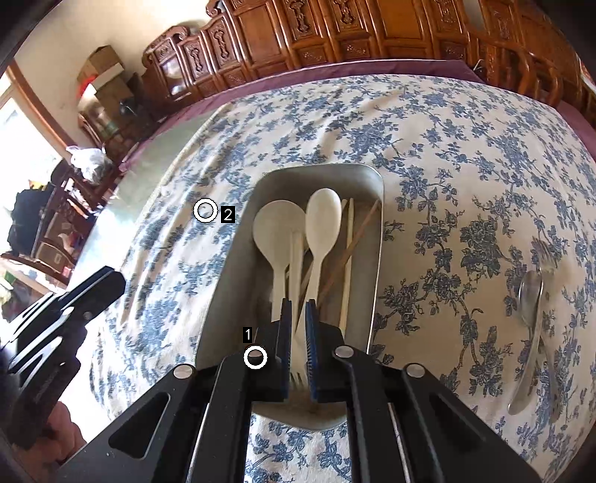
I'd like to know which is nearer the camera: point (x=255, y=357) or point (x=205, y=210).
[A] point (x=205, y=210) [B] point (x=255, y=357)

B

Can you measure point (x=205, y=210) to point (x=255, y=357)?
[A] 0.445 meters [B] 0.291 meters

B

